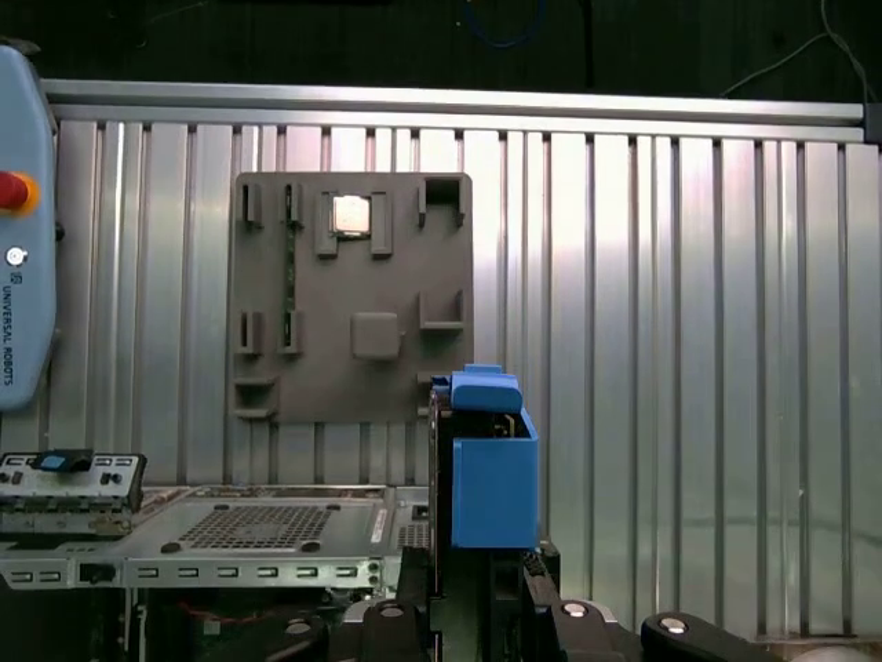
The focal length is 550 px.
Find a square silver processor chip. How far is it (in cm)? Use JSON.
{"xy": [350, 219], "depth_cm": 46.6}
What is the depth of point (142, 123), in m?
0.479
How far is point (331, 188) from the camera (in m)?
0.472
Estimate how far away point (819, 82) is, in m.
1.374
